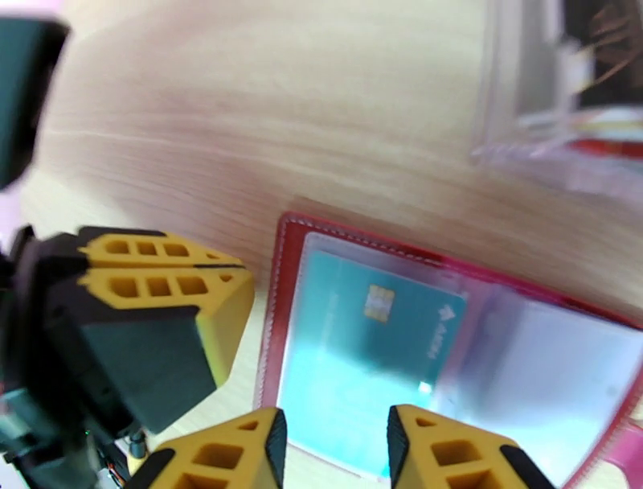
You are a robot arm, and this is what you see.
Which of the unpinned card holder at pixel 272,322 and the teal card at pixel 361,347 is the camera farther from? unpinned card holder
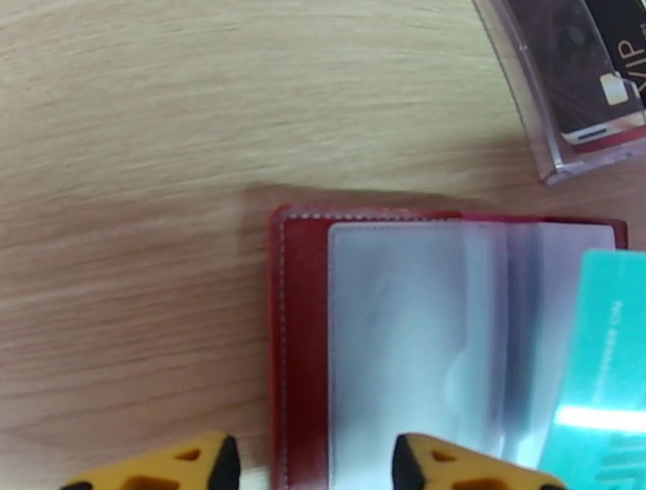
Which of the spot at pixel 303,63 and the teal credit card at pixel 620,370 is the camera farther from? spot at pixel 303,63
